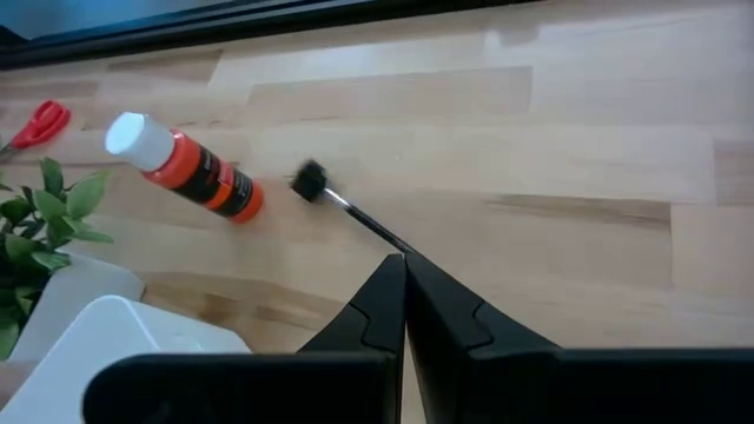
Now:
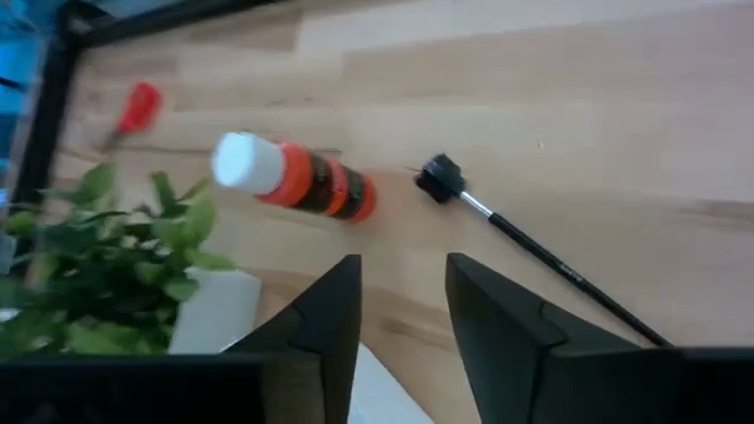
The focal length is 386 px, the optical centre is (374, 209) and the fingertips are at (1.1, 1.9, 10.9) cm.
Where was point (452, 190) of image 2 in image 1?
[317, 188]
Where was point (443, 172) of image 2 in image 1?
[311, 173]
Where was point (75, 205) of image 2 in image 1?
out of view
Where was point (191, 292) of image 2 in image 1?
[59, 266]
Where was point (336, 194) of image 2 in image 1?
[221, 186]
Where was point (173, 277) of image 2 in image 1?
[43, 251]
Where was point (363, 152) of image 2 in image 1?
[257, 164]
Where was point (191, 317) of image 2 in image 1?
[55, 298]
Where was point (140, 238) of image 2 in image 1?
[12, 222]
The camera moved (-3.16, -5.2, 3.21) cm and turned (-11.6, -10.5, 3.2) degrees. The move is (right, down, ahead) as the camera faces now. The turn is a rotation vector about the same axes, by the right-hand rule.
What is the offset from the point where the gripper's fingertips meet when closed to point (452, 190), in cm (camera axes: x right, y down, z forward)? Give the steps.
In image 1: (317, 188)
Lens distortion: small
With the camera's turn undone = (317, 188) rotated by (11.6, 10.5, -3.2) degrees = (384, 109)
Parallax in y = 109 − 190 = -81 px
Pixels from centre = 109 − 209 = -100 px
Depth = (focal length × move down − pixels from centre × move ahead) ÷ parallax = (386 × (-5.2) − (-100) × 3.21) ÷ (-81) = (-2007.2 − (-321)) ÷ (-81) = -1686.2 ÷ (-81) = 20.8 cm
Right of the camera = (x − centre x) × depth ÷ focal length = (452 − 374) × 20.8 ÷ 386 = 4.2 cm
Down from the camera = (y − centre y) × depth ÷ focal length = (190 − 209) × 20.8 ÷ 386 = -1.0 cm
Offset = (right, down, depth) − fingertips = (4.2, -1.0, 20.8) − (1.1, 1.9, 10.9) = (3.1, -2.9, 9.9) cm
Between the fingers? no
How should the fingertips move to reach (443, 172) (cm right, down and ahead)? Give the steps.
In image 1: (311, 173)
Lens distortion: small
With the camera's turn undone = (311, 173) rotated by (11.6, 10.5, -3.2) degrees = (377, 94)
Parallax in y = 94 − 172 = -78 px
Pixels from centre = 94 − 209 = -115 px
Depth = (focal length × move down − pixels from centre × move ahead) ÷ parallax = (386 × (-5.2) − (-115) × 3.21) ÷ (-78) = (-2007.2 − (-369.15)) ÷ (-78) = -1638.05 ÷ (-78) = 21.0 cm
Right of the camera = (x − centre x) × depth ÷ focal length = (443 − 374) × 21.0 ÷ 386 = 3.8 cm
Down from the camera = (y − centre y) × depth ÷ focal length = (172 − 209) × 21.0 ÷ 386 = -2.0 cm
Offset = (right, down, depth) − fingertips = (3.8, -2.0, 21.0) − (1.1, 1.9, 10.9) = (2.7, -3.9, 10.1) cm
Between the fingers? no
